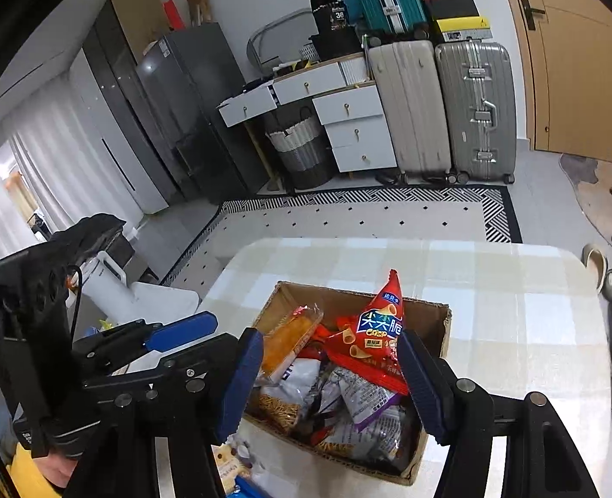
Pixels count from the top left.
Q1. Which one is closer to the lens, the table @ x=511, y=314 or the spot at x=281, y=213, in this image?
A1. table @ x=511, y=314

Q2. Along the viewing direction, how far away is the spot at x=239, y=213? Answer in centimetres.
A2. 199.2

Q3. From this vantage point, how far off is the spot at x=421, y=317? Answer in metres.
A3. 0.233

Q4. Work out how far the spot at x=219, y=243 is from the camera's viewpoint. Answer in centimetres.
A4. 177.4

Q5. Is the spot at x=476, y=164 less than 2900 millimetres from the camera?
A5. Yep

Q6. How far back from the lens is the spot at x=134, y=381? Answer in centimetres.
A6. 8.4

